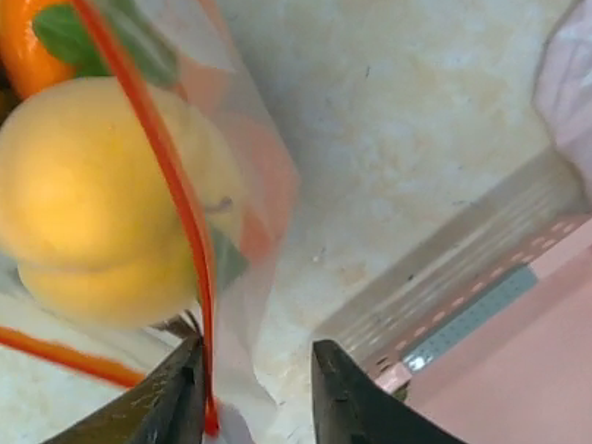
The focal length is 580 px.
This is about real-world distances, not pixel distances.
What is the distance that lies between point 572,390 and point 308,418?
175 mm

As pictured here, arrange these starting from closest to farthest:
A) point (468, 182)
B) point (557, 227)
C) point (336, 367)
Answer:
point (336, 367) < point (557, 227) < point (468, 182)

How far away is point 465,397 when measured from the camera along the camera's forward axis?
376 mm

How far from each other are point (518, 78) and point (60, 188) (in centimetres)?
30.2

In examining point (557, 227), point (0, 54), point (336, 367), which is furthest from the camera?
point (557, 227)

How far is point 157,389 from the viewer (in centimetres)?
9.8

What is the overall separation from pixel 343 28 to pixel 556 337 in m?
0.240

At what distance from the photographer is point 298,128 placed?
36.6cm

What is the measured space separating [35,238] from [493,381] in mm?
314

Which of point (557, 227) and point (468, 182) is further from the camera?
point (468, 182)

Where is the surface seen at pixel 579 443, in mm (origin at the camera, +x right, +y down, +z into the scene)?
(190, 148, 379)

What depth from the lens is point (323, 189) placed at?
14.54 inches

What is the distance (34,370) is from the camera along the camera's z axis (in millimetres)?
374

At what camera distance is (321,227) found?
1.217ft

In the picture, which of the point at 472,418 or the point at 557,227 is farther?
the point at 472,418

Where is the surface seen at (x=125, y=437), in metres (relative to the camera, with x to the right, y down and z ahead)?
(-0.024, 0.030, 0.076)

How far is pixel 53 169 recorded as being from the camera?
157 millimetres

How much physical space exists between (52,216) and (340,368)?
0.306 feet

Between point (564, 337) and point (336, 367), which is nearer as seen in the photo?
point (336, 367)

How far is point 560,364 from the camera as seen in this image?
37.6 cm

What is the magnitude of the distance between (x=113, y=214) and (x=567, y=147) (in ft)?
0.978

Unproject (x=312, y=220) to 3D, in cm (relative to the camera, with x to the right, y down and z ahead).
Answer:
(1.0, 0.0, 37.1)

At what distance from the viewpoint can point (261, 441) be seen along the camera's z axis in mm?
380
